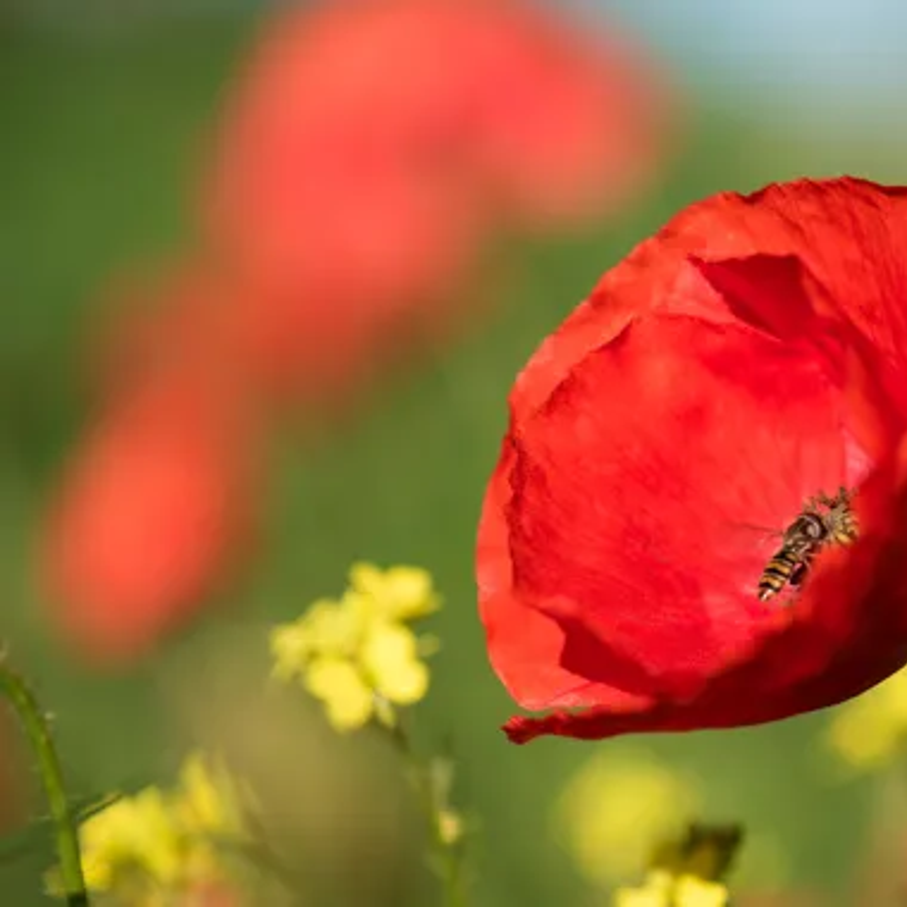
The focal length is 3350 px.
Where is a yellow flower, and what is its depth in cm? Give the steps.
Position in the image: (163, 836)
Edge pixels: (84, 879), (237, 793)
Apparent size = √((237 − 84)² + (879 − 793)²) = 176 px
True size ≈ 1.8 cm
Depth = focal length × true size / apparent size = 3350 × 1.8 / 176 = 34.3 cm
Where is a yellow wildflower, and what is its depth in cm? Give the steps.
Position in the image: (361, 645)
Edge pixels: (316, 698), (428, 574)
Apparent size = √((428 − 316)² + (698 − 574)²) = 167 px
True size ≈ 1.6 cm
Depth = focal length × true size / apparent size = 3350 × 1.6 / 167 = 32.1 cm
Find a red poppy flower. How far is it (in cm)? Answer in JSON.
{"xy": [760, 437], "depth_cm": 32.0}
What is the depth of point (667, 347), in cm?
31.2
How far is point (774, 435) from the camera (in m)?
0.321
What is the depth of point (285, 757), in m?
0.424
